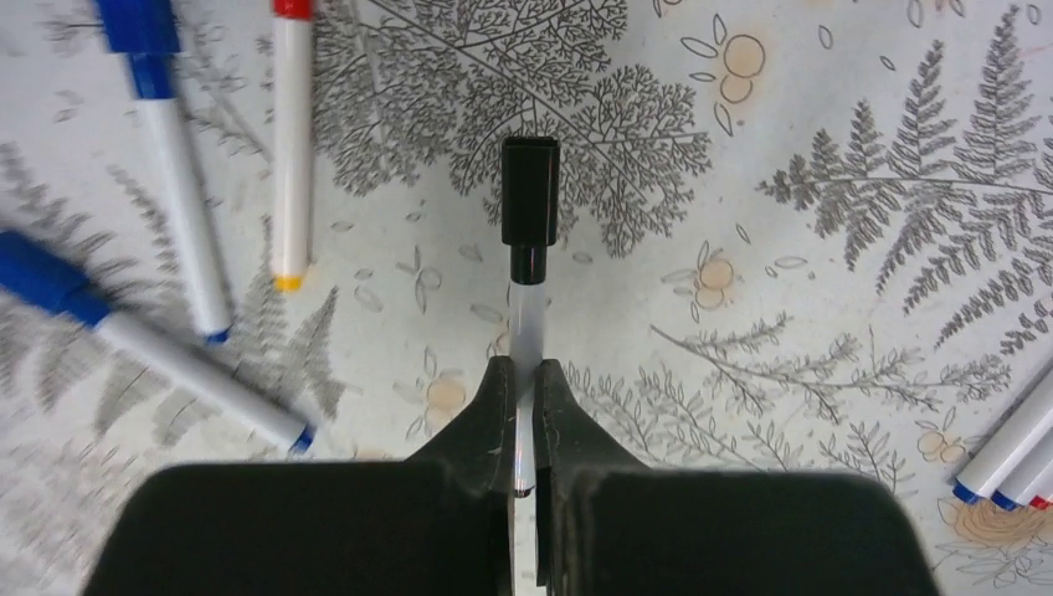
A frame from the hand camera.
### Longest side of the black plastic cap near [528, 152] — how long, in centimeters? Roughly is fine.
3 cm

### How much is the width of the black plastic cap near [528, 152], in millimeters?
12 mm

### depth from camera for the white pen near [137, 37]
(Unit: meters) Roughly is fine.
0.13 m

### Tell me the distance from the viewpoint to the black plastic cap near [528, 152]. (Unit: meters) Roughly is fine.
0.11 m

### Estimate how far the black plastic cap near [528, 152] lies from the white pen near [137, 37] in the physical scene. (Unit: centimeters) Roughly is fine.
10 cm

